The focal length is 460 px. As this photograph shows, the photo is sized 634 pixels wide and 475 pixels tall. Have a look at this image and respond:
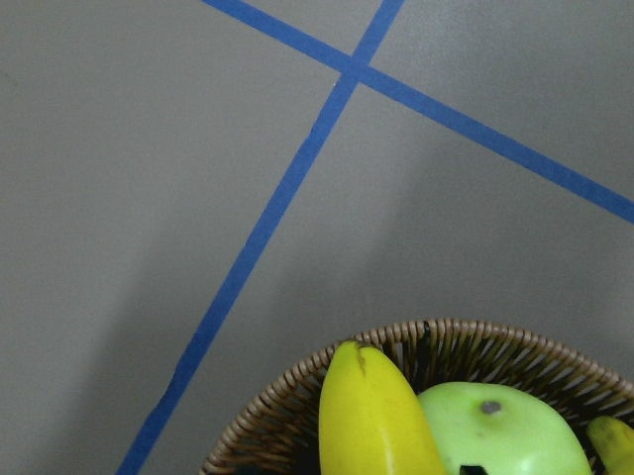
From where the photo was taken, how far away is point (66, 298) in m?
0.236

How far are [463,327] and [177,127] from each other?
171 mm

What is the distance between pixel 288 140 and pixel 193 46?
72mm

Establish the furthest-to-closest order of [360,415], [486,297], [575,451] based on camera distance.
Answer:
[486,297] > [575,451] > [360,415]

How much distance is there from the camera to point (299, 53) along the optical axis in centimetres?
24.1

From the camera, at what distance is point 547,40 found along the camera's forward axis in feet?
0.780

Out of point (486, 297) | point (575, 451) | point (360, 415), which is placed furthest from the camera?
point (486, 297)

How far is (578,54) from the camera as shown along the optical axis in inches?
9.33

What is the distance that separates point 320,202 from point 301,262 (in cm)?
3.3

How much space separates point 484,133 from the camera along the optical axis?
236 mm

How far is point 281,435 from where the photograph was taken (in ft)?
0.678

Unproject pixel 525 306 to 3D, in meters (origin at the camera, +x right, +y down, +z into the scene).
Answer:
(0.105, 0.036, 0.231)

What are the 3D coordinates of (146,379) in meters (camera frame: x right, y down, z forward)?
(-0.087, 0.073, 0.233)

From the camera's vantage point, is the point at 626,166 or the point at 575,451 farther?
the point at 626,166

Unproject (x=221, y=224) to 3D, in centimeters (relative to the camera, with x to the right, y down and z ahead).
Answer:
(-5.0, -0.6, 23.6)

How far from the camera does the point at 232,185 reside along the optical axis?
237mm

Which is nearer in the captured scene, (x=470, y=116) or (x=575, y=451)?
(x=575, y=451)

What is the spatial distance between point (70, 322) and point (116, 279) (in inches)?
1.26

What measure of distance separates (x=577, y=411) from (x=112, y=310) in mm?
228

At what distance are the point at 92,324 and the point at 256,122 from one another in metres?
0.134

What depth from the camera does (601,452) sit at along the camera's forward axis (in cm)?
18.6

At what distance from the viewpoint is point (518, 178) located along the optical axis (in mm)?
234
